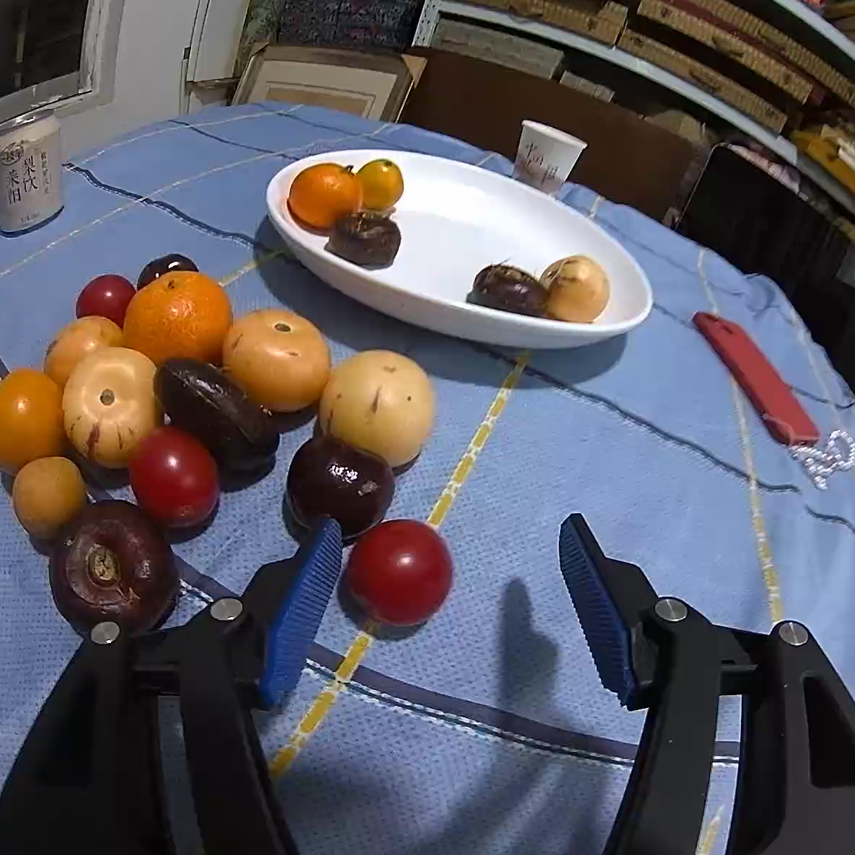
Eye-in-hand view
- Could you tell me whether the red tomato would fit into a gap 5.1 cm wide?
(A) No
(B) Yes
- B
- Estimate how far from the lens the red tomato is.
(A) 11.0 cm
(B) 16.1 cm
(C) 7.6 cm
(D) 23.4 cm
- A
